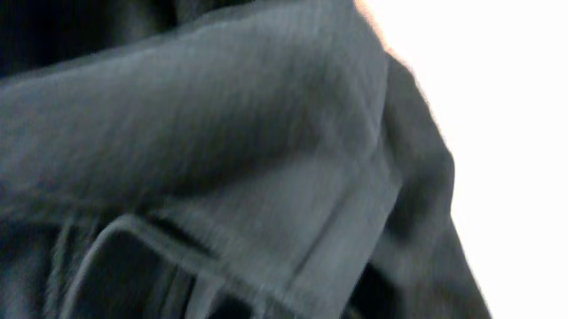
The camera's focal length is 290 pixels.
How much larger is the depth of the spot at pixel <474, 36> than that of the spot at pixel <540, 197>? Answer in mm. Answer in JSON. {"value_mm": 25}
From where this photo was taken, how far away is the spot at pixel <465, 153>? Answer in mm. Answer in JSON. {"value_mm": 163}
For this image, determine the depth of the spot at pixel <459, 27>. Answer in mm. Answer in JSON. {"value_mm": 180}
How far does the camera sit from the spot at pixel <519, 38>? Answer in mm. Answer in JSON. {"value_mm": 174}
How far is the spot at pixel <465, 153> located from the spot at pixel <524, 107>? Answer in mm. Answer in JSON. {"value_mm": 44}
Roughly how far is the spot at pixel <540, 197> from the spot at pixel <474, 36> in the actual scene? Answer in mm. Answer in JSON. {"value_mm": 102}
